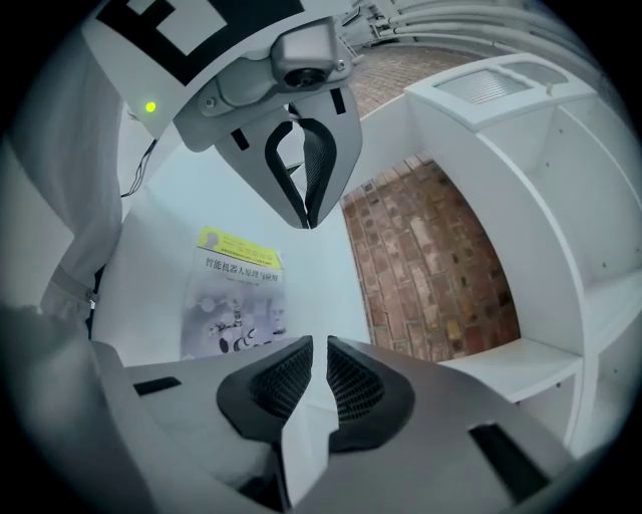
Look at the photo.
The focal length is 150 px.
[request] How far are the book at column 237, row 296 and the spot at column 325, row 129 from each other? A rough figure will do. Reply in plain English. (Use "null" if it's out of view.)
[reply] It comes to 248 millimeters.
